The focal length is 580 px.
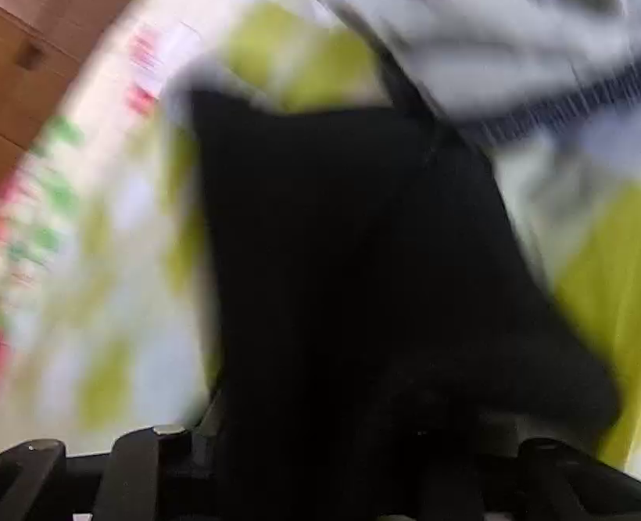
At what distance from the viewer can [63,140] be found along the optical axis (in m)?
0.951

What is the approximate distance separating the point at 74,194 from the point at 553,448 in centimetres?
65.8

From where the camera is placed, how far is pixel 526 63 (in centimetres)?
13.5

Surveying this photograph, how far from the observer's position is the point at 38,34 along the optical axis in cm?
194.3

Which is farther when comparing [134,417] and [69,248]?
[69,248]

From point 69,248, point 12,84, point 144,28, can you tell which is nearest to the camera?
point 69,248

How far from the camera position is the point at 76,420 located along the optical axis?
34.8 cm

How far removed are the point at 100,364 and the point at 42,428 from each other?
3.54 inches

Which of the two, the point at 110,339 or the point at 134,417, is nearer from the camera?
the point at 134,417

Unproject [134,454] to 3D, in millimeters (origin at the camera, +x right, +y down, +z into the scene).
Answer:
(-29, 31, 85)

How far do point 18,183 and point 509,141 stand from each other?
1128mm

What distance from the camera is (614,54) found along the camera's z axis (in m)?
0.129

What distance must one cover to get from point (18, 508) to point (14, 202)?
3.684 feet

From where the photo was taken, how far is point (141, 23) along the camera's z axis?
2.785ft

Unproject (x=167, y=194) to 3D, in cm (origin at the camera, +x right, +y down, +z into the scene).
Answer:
(-11.0, -4.8, 41.0)

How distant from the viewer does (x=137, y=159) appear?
49.4 cm

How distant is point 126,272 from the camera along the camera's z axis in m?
0.397

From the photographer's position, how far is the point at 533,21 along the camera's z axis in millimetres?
128

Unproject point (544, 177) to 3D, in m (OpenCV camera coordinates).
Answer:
(0.066, -0.024, 0.160)

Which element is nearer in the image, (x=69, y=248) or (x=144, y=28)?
(x=69, y=248)

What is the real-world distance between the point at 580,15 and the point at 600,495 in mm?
112

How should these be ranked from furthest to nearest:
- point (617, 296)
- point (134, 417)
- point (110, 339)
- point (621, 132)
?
point (110, 339), point (134, 417), point (621, 132), point (617, 296)

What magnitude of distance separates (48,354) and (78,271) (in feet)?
0.286
